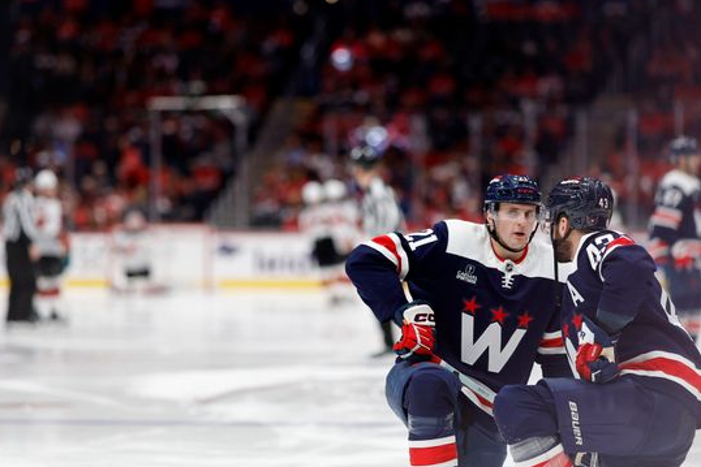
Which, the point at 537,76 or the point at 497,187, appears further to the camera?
the point at 537,76

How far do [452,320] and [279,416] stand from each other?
6179 mm

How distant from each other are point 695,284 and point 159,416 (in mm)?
4475

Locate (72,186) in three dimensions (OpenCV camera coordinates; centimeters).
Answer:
(-350, -59, 3670)

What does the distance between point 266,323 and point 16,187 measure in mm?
2545

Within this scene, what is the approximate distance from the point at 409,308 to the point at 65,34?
38.7m

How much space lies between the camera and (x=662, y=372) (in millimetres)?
7590

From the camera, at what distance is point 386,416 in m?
14.2

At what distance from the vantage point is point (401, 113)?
137ft

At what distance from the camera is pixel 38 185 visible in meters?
26.5

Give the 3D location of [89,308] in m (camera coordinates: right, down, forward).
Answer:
(-2.72, 0.79, 30.31)

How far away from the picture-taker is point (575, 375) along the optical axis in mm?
8456

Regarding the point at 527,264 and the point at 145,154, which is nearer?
the point at 527,264

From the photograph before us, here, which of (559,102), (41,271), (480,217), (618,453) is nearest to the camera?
(618,453)

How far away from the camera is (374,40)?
44706 millimetres

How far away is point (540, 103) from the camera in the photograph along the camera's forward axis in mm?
41433

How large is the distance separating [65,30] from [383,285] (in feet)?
127

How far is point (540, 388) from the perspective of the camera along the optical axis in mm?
7571

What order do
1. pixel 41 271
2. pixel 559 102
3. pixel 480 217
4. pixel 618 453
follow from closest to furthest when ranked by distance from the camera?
pixel 618 453, pixel 41 271, pixel 480 217, pixel 559 102

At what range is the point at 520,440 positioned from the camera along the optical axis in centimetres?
748

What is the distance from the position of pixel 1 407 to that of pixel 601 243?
7972mm

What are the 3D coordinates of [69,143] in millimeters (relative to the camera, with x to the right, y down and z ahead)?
(-3616, -1158, 37577)

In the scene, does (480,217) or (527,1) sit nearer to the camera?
(480,217)
